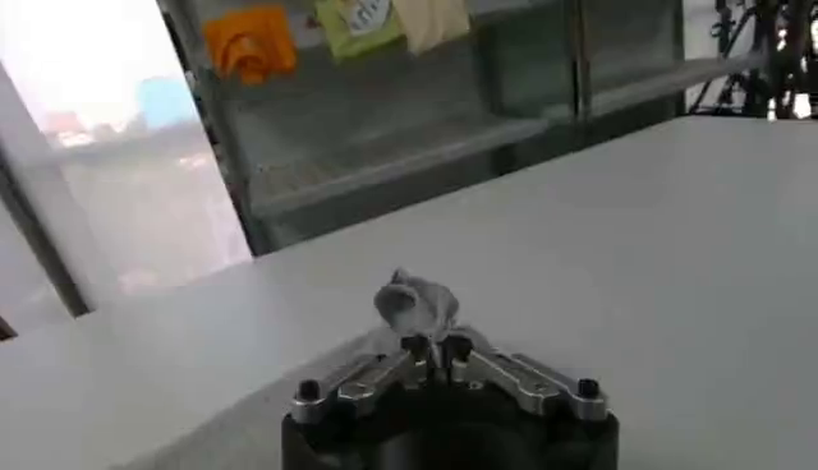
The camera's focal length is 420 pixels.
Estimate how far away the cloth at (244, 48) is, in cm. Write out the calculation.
Actual size ≈ 17.9 cm
Endpoints: (212, 58), (291, 34)
Apparent size = √((291 − 212)² + (58 − 34)²) = 83 px
Depth = focal length × actual size / apparent size = 420 × 17.9 / 83 = 90.6 cm
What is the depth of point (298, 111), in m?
1.356
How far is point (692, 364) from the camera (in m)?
0.254
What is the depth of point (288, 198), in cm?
104.7
